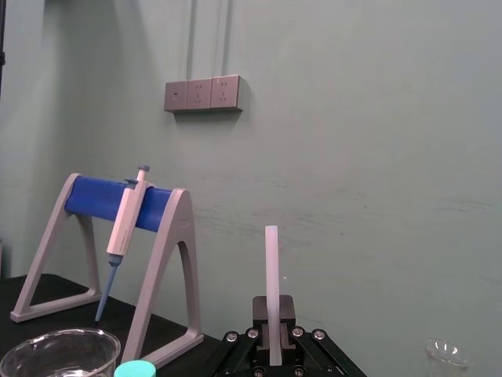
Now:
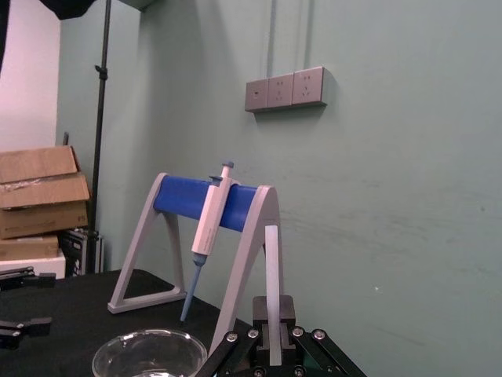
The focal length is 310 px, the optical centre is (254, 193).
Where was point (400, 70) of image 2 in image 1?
[304, 85]
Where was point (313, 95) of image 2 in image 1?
[229, 101]
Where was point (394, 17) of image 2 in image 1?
[299, 38]
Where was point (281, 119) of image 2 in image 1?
[199, 121]
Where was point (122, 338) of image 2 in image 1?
[32, 341]
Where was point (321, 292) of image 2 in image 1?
[237, 284]
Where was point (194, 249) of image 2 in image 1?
[109, 250]
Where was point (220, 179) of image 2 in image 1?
[136, 182]
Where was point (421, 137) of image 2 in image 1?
[320, 145]
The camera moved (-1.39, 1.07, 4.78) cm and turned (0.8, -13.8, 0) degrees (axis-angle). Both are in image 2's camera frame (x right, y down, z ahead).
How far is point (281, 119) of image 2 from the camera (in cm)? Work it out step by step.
In image 1: (199, 121)
Lens distortion: small
With the camera's turn undone = (199, 121) rotated by (-0.8, 13.8, 0) degrees = (274, 126)
Disparity in x = 274 − 281 = -7 px, too small to triangulate
Depth by eye ≈ 88.2 cm
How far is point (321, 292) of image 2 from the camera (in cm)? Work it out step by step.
In image 1: (237, 284)
Lens distortion: small
With the camera's turn undone = (237, 284) rotated by (-0.8, 13.8, 0) degrees = (312, 290)
Disparity in x = 312 − 321 = -9 px, too small to triangulate
Depth by eye ≈ 78.5 cm
